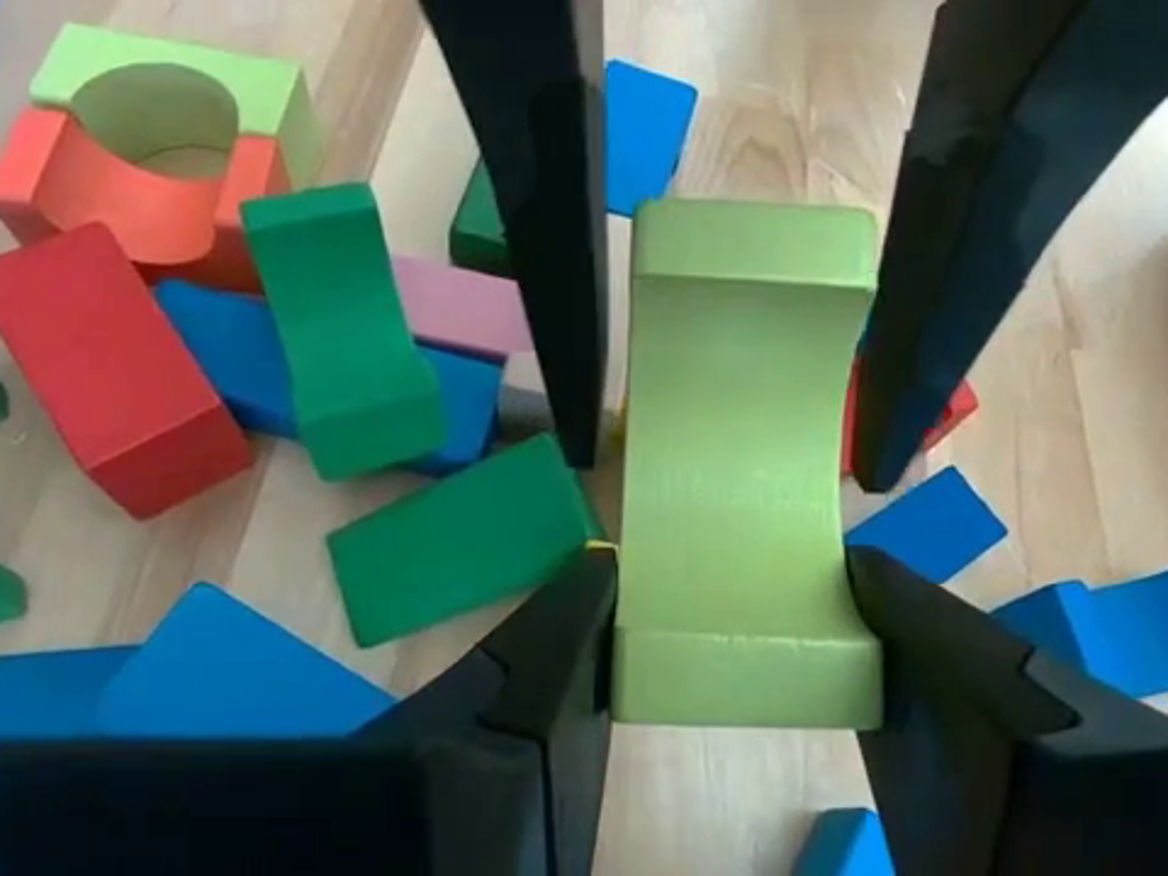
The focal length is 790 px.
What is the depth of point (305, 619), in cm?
18.1
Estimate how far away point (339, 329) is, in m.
0.177
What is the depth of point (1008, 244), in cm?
9.6
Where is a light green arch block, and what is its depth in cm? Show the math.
Location: (745, 648)
Edges: (747, 205), (747, 723)
Apparent span = 723 - 205 = 518 px
Real span: about 5.9 cm
Depth = focal length * real span / apparent span = 790 * 5.9 / 518 = 9.0 cm
